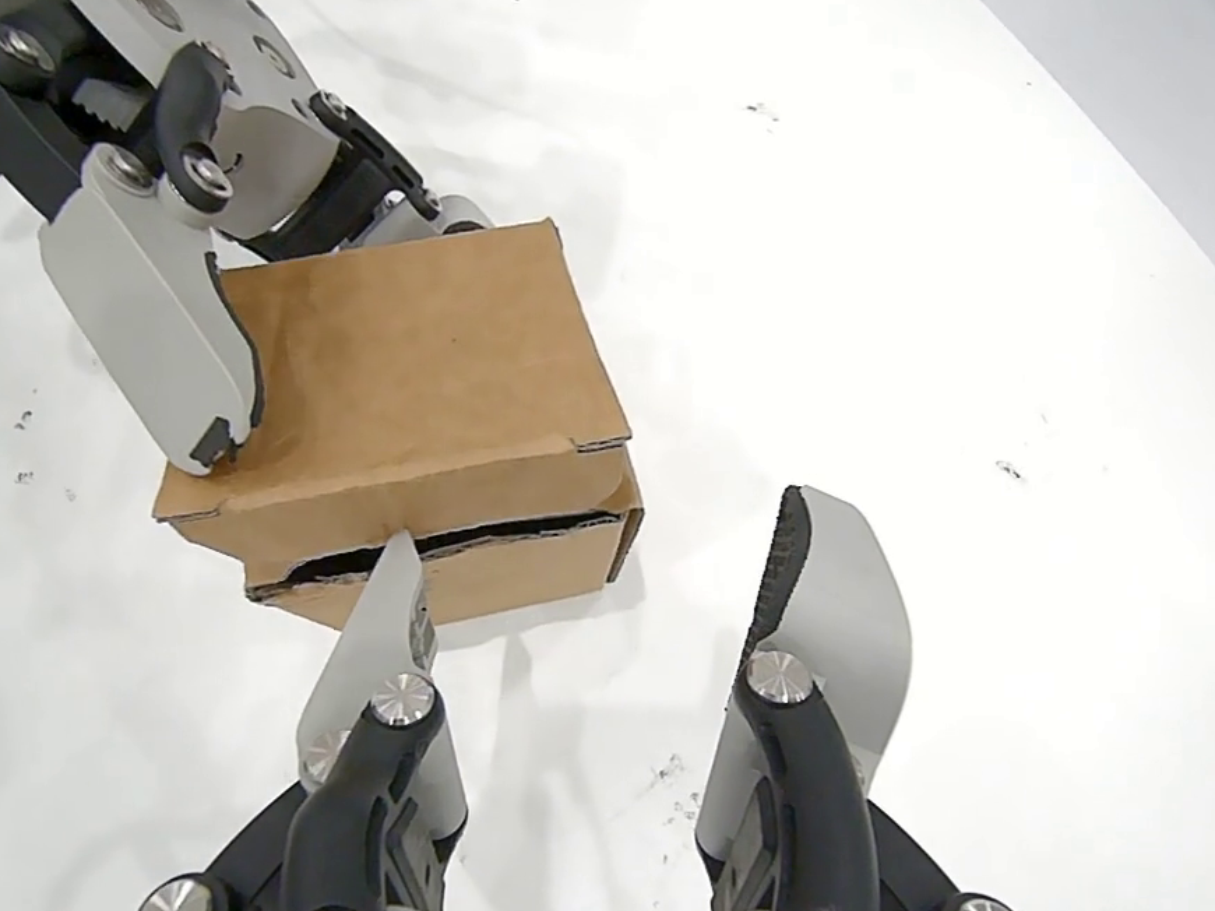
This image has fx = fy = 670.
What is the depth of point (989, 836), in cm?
21.8
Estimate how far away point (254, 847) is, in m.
0.081
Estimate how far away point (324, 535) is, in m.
0.128
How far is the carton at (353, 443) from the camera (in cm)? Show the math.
True span ≈ 8.0 cm
Edges: (163, 474), (617, 402)
Span in the image = √((617 - 163)² + (474 - 402)²) = 460 px
Distance = focal length · true span / span in the image = 670 · 8.0 / 460 = 11.7 cm
